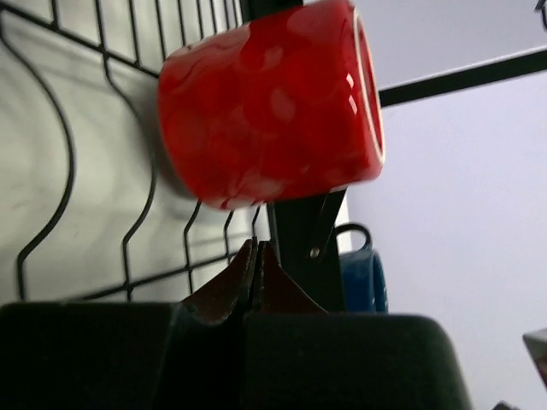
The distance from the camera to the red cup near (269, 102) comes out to 12.6 cm.
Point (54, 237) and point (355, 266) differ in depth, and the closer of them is point (54, 237).
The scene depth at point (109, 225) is 13.9 cm.
